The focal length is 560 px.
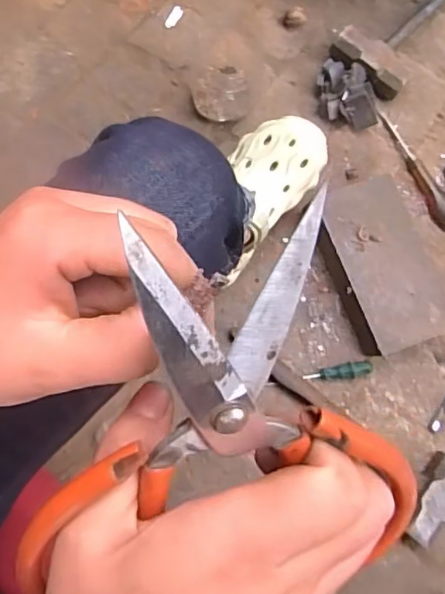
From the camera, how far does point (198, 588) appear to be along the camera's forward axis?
198mm

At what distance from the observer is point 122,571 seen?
20.0 centimetres

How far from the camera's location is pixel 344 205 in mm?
758

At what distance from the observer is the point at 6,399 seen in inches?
8.10

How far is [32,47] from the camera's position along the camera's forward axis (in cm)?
81.8

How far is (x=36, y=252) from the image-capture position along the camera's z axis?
0.18m

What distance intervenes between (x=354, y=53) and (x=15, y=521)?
2.407ft

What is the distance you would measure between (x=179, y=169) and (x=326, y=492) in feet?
0.58

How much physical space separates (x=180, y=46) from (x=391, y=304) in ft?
1.62

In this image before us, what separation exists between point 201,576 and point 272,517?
29 mm

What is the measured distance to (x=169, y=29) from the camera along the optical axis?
83.9cm

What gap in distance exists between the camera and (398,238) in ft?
2.54

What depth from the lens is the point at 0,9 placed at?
81.8cm

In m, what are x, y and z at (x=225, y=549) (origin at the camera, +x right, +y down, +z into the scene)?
(-0.001, 0.078, 0.200)

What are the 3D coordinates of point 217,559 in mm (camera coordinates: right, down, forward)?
(-3, 81, 200)

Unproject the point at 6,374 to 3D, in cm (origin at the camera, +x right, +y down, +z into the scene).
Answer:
(-7.6, 2.6, 19.7)
